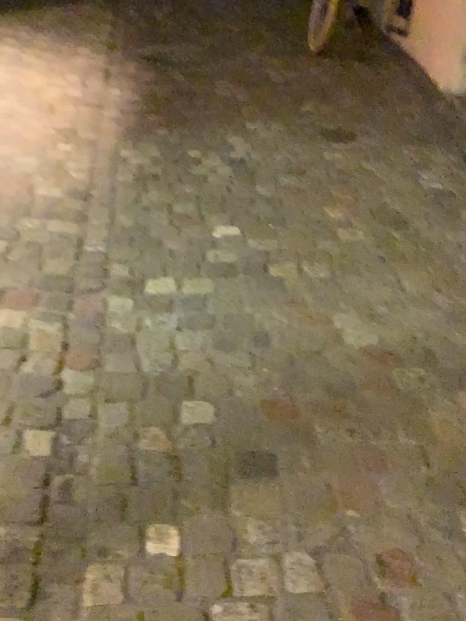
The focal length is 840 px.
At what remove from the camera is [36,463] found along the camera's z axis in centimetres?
187

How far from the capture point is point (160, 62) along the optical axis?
4.61 metres

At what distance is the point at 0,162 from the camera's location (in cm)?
346

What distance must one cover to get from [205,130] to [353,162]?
2.40 ft

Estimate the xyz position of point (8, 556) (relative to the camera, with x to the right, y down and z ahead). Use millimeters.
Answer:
(-420, 458, 1633)

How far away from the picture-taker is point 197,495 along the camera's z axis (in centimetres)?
181

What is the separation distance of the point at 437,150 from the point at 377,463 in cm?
235

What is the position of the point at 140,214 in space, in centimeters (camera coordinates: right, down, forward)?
(-34, -35, 310)

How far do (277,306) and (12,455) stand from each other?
941 mm

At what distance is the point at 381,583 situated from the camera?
1.61 metres

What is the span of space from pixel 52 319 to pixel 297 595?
1.15 m

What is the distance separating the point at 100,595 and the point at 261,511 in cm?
37

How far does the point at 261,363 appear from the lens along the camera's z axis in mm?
2244

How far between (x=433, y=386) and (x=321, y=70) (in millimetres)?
2961

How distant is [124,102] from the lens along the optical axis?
4.15 meters

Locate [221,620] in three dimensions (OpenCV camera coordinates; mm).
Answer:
(-20, 541, 1525)

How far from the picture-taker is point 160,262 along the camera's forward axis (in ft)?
9.04

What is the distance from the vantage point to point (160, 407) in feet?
6.78
